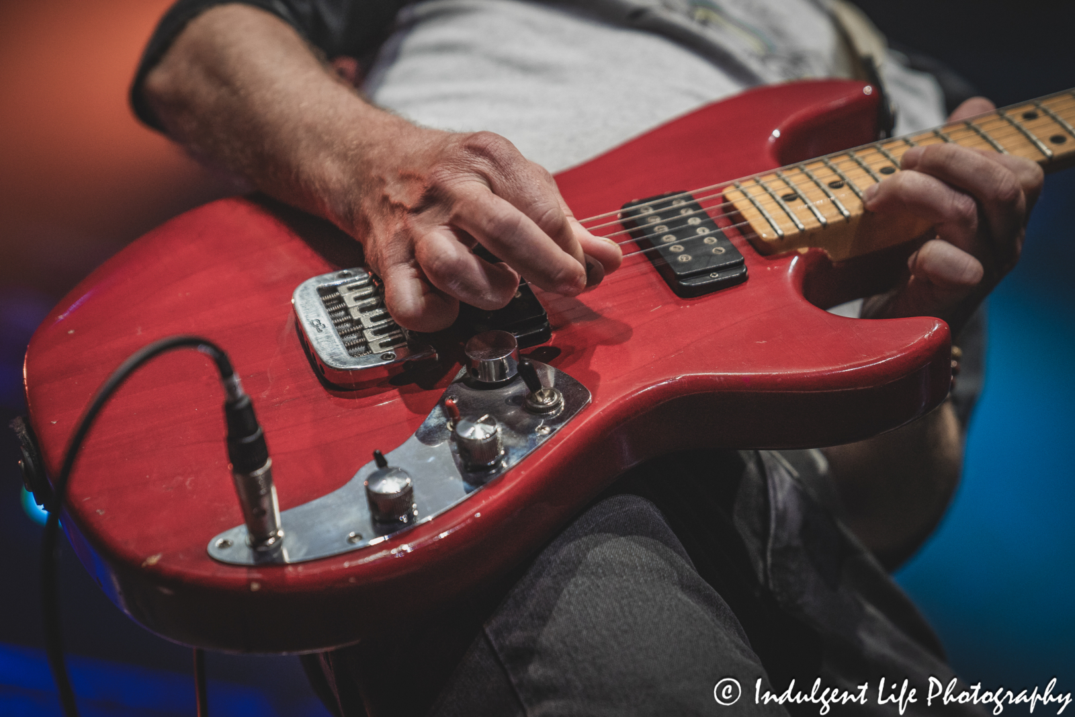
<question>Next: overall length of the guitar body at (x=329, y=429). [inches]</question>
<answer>14.6 in</answer>
